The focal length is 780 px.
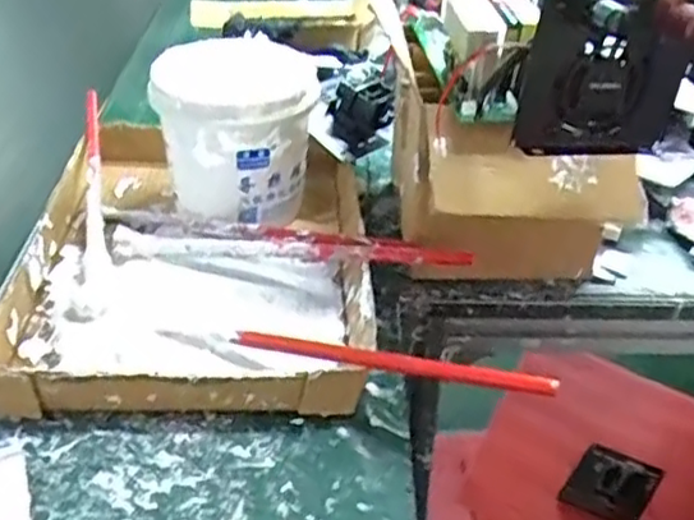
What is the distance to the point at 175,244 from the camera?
59.9cm

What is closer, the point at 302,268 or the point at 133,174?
the point at 302,268

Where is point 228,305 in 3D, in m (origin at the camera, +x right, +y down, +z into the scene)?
(-0.085, 0.033, 0.557)

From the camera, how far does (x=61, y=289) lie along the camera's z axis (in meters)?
0.56

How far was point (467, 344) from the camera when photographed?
24.09 inches

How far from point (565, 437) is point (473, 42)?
2.229 ft

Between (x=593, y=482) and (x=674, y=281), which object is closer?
(x=674, y=281)

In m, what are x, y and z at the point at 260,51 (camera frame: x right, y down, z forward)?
(-0.071, -0.171, 0.641)

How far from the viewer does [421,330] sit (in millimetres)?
601

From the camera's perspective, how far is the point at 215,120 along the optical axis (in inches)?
21.99

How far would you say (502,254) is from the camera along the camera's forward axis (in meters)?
0.55

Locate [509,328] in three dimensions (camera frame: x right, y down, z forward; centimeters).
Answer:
(12.4, 5.3, 59.5)

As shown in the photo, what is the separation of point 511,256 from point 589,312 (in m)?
0.08

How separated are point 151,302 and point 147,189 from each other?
16.3 cm

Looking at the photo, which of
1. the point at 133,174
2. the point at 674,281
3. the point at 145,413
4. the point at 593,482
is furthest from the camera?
the point at 593,482

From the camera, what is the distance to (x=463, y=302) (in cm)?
58.1

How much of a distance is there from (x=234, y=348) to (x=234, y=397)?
0.05 metres

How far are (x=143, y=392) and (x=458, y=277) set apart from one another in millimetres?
249

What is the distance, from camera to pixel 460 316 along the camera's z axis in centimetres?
58.6

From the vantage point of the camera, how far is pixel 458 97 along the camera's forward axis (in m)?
0.52

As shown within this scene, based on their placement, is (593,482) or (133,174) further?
(593,482)

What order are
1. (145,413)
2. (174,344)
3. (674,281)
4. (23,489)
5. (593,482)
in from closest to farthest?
(23,489) < (145,413) < (174,344) < (674,281) < (593,482)

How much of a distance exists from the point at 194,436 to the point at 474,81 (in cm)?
28.5
